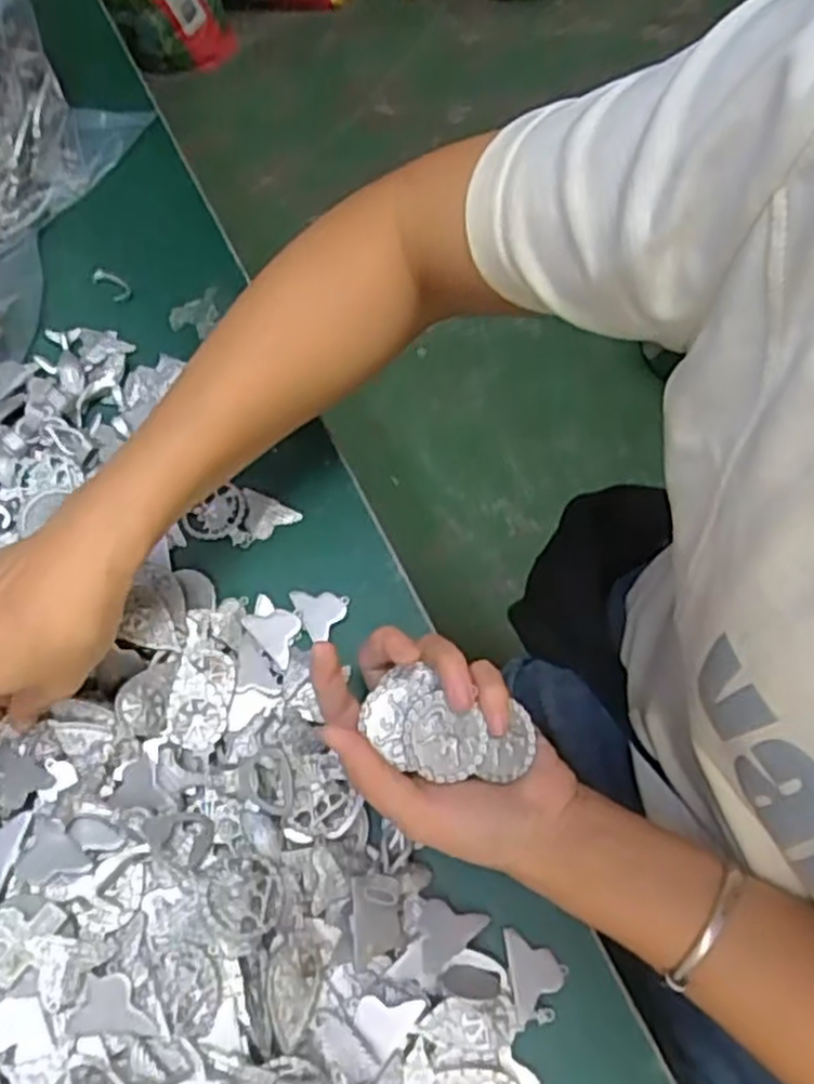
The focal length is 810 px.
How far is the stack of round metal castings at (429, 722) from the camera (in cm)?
35.2
